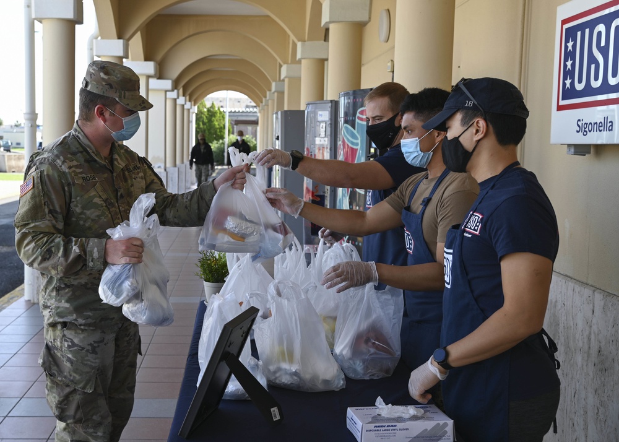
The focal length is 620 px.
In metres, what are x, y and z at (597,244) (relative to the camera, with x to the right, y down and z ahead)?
(1.52, 0.12, 3.25)

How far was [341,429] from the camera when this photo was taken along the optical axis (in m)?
1.81

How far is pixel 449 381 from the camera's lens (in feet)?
6.41

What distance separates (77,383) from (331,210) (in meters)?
1.36

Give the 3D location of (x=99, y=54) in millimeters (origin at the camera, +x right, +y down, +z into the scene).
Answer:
(-3579, -2849, 10516)

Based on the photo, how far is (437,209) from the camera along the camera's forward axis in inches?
90.0

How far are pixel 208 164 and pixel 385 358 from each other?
56.6 ft

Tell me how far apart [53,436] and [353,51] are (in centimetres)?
631

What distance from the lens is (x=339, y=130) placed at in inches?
260

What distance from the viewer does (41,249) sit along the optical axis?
2248 mm

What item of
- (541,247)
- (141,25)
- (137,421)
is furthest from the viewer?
(141,25)

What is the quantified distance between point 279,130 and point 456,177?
25.1 ft

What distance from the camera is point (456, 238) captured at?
6.21 ft

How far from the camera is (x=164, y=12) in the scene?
16.0m

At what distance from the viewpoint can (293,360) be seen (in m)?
2.06

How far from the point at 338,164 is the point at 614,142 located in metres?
1.27

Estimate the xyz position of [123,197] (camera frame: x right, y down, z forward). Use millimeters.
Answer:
(-786, -98, 2602)

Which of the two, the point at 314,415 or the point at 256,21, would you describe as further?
the point at 256,21

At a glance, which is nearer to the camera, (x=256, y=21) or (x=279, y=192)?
(x=279, y=192)

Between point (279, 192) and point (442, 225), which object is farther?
point (279, 192)

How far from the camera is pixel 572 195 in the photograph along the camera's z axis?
351 cm

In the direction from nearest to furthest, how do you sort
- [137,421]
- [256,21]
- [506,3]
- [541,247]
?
[541,247] → [137,421] → [506,3] → [256,21]

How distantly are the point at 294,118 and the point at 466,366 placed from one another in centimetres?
797
